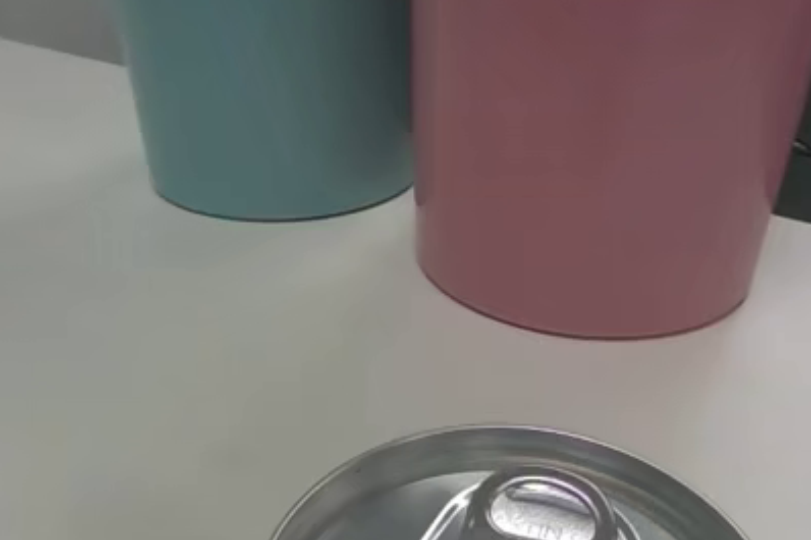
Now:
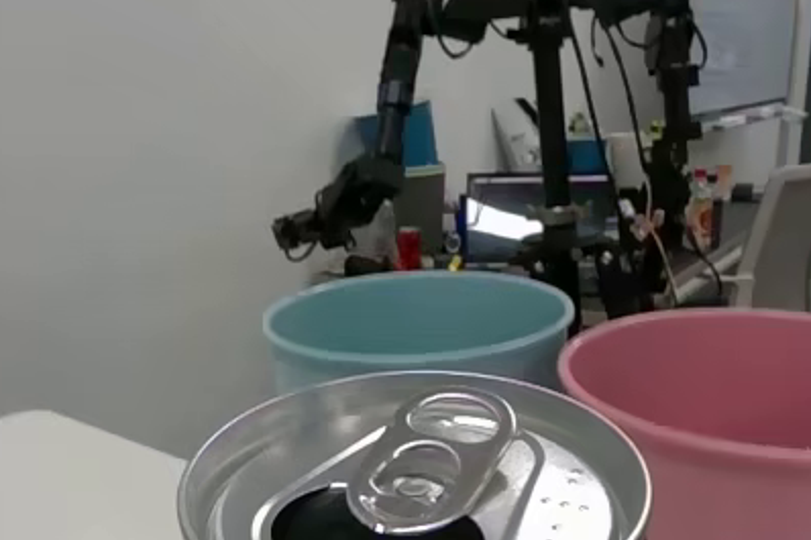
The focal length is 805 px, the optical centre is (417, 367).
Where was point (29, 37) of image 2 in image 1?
out of view
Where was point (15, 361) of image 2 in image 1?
out of view
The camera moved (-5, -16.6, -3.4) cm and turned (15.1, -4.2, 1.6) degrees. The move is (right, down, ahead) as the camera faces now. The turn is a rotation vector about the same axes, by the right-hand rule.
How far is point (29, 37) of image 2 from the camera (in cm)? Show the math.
In image 1: out of view, so can't triangulate
Depth by eye ≈ 132.0 cm
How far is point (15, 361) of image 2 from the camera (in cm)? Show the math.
In image 1: out of view, so can't triangulate
Depth by eye ≈ 139.2 cm
